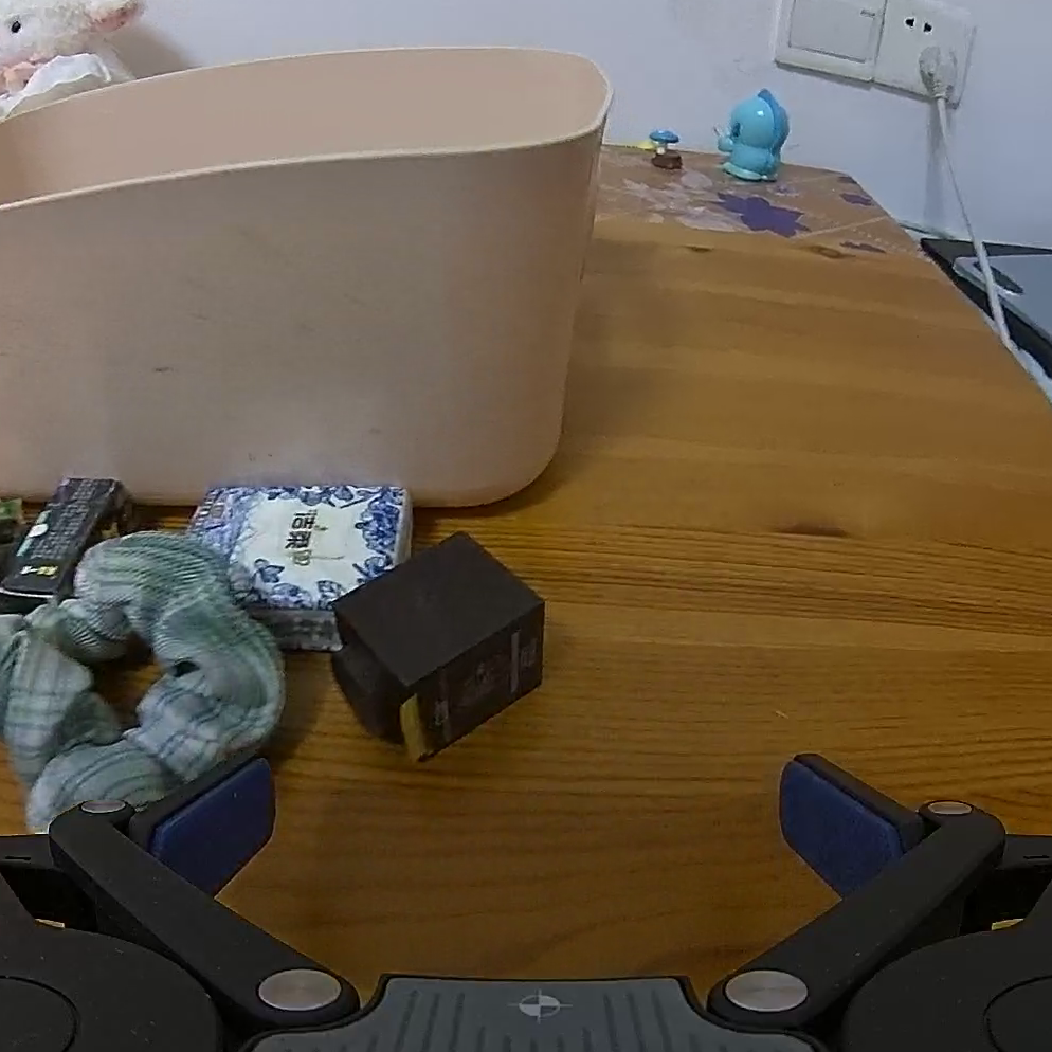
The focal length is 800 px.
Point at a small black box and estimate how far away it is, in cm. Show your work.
Position in the image: (446, 635)
Opposite edges: (350, 701), (525, 584)
Apparent span = √((525 − 350)² + (701 − 584)²) = 211 px
True span ≈ 4.8 cm
Distance = focal length × true span ÷ apparent span = 800 × 4.8 ÷ 211 = 18.2 cm
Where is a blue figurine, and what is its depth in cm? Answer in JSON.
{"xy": [757, 133], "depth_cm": 49.2}
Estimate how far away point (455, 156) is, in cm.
15.2
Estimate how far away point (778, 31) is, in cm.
49.2
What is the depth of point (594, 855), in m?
0.169
